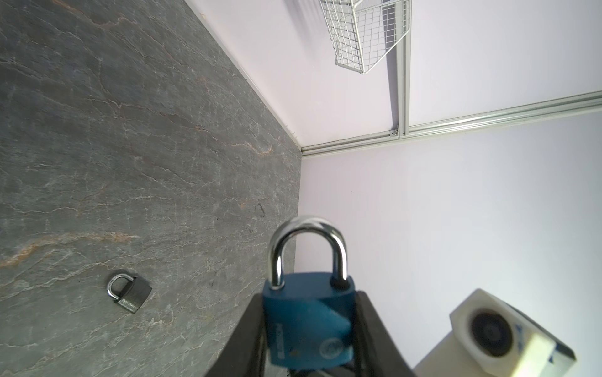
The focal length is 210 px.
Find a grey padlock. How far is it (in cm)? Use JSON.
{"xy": [132, 296], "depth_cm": 27.0}
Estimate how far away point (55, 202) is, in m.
0.224
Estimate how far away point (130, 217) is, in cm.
28.6
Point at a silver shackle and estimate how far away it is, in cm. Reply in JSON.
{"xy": [304, 224], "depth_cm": 7.7}
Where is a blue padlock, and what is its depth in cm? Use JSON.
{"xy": [310, 307], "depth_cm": 7.6}
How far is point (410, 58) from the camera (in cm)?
49.2
